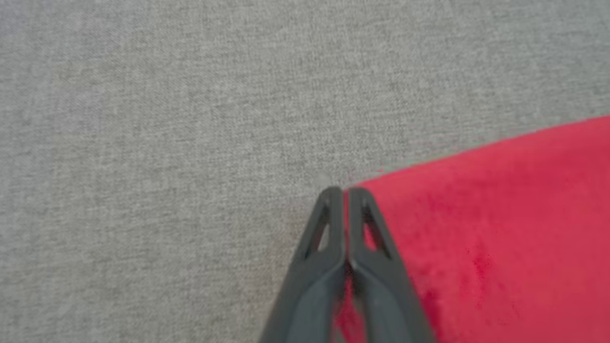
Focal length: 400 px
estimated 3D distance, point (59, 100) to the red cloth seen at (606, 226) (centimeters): 18.3
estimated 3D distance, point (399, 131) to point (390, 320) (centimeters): 7.5
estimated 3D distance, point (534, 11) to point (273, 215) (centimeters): 12.3
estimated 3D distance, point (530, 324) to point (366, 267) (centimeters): 6.0
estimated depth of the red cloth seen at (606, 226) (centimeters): 10.6
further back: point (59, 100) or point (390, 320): point (59, 100)
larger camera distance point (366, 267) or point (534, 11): point (534, 11)
